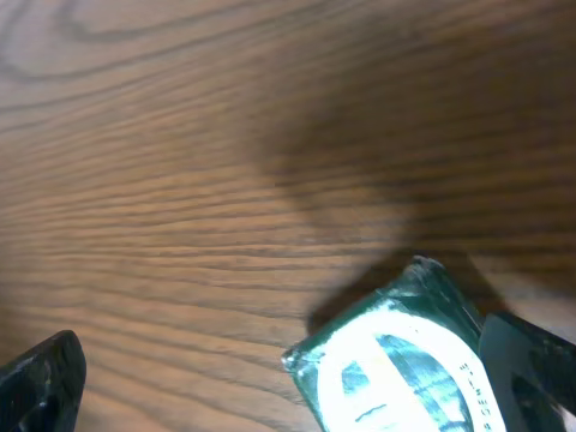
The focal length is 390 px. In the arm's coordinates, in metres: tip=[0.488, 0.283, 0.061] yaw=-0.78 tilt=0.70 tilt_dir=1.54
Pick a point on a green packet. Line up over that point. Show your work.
Green packet: at (388, 372)
Where the gripper would land: (334, 325)
Gap right in the image ≈ 0.018 m
Gap up in the image ≈ -0.013 m
Image right, in the arm's axes = (cos(yaw), sin(yaw)) = (cos(-0.78), sin(-0.78)) = (0.711, -0.703)
Image up, in the arm's axes = (-sin(yaw), cos(yaw)) = (0.703, 0.711)
Move = gap right × image right + gap up × image up = 0.018 × (0.711, -0.703) + (-0.013) × (0.703, 0.711) = (0.004, -0.022) m
Goal = tip + move = (0.488, 0.283) + (0.004, -0.022) = (0.492, 0.261) m
Distance to move = √(0.004² + (-0.022)²) = 0.022 m
Lined up already (within 0.02 m)? 0.022 ≥ 0.02, so no
